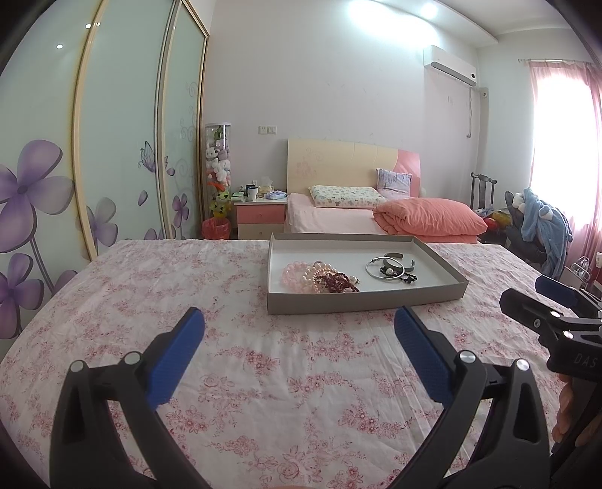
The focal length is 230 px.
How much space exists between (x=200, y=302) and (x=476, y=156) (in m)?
3.593

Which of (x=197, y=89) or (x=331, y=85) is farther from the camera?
(x=331, y=85)

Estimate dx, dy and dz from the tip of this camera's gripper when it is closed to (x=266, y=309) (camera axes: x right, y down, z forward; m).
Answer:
(-0.046, 0.052, 0.173)

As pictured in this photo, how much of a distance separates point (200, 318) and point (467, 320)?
360 mm

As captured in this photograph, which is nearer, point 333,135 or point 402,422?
point 402,422

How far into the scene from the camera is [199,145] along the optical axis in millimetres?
2005

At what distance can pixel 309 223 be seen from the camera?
1570 mm

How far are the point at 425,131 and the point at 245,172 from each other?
7.001 feet

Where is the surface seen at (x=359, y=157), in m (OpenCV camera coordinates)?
(0.611, -0.908, 2.200)

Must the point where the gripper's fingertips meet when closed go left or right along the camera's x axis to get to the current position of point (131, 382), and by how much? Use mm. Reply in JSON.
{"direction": "left", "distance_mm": 53}

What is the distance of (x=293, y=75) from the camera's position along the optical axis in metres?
1.862

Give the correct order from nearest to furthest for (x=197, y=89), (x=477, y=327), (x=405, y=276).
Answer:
1. (x=477, y=327)
2. (x=405, y=276)
3. (x=197, y=89)

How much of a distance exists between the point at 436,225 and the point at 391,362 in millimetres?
1235

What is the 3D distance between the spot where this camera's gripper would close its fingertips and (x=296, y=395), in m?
0.120

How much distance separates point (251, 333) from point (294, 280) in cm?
11.4

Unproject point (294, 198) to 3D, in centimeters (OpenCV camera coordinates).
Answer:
(-4.8, -43.5, 211.1)

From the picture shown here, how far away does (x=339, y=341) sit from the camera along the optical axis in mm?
255

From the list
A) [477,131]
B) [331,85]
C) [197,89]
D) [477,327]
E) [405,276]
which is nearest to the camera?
[477,327]

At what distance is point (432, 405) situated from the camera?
0.526 ft

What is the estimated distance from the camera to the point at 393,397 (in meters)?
0.178

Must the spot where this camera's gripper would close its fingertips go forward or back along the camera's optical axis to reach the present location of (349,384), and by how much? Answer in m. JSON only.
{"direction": "forward", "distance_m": 0.066}

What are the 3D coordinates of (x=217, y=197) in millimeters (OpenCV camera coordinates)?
(-783, -457, 2063)

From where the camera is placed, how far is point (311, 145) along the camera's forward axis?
6.959ft

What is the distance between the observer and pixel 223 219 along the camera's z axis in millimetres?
2102

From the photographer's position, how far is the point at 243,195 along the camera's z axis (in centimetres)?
212.2

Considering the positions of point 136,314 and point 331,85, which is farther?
point 331,85

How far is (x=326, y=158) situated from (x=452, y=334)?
85.10 inches
